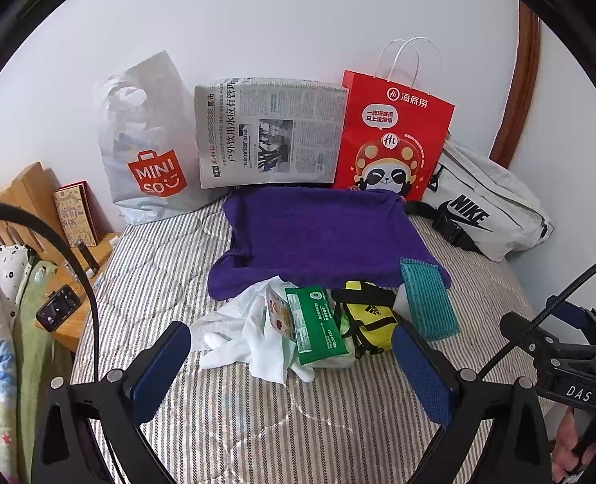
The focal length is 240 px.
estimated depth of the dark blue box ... Dark blue box not found
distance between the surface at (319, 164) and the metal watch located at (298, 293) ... Not in this picture
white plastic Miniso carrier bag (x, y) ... (147, 148)
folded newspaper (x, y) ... (270, 132)
